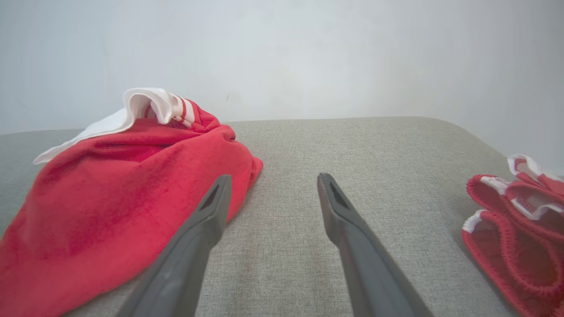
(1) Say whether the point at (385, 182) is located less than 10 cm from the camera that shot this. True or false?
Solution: False.
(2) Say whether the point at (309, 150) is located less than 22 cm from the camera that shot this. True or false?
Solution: False.
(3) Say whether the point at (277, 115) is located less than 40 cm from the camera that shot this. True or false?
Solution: False.
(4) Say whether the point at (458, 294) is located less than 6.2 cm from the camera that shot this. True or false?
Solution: False.
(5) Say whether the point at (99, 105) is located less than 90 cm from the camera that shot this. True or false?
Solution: True.
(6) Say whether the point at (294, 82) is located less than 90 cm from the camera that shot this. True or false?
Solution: True.
